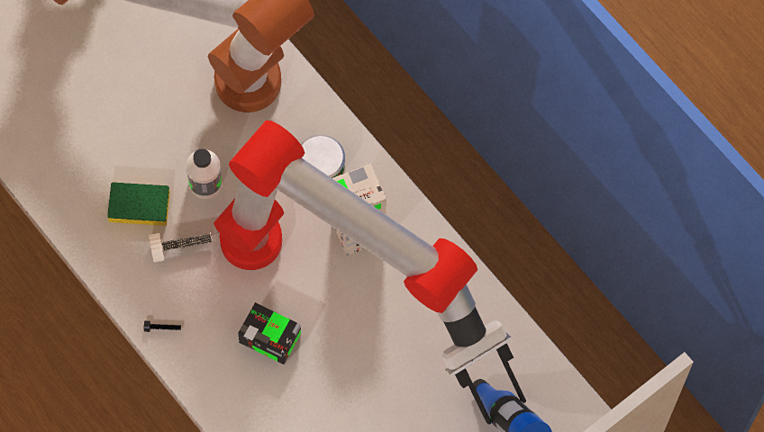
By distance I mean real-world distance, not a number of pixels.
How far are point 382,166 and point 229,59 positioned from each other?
0.333 m

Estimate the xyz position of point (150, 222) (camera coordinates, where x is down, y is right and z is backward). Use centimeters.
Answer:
(1.2, -40.0, -427.6)

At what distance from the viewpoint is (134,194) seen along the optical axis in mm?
4279

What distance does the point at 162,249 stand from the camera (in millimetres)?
4239

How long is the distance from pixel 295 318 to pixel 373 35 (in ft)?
3.406

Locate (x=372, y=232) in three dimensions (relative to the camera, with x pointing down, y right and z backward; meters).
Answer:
(0.026, -0.015, -3.883)

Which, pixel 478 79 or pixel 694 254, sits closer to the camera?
pixel 694 254

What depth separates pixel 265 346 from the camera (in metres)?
4.157

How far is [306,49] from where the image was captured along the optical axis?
5088mm

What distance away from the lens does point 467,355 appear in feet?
13.125

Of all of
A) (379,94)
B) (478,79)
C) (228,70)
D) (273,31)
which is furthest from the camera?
(379,94)

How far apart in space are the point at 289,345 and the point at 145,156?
1.465 ft

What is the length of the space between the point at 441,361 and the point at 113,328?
2.981ft

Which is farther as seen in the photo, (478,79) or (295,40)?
(295,40)

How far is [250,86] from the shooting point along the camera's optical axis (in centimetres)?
432.4

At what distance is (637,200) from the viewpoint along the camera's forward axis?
4410 millimetres

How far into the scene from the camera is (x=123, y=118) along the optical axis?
4.360m
